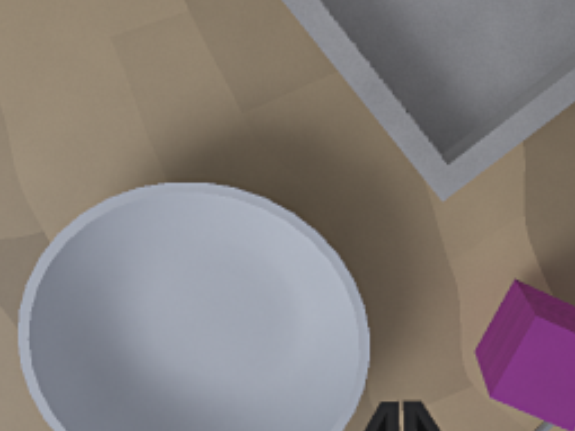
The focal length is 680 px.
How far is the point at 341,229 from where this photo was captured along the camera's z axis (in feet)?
0.703

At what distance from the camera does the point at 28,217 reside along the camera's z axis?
8.81 inches

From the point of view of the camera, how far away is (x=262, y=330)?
22.2 centimetres

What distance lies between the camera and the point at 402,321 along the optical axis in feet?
0.725

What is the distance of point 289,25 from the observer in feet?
0.652

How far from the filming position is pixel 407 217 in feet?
0.693

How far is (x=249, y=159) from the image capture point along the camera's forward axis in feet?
0.693
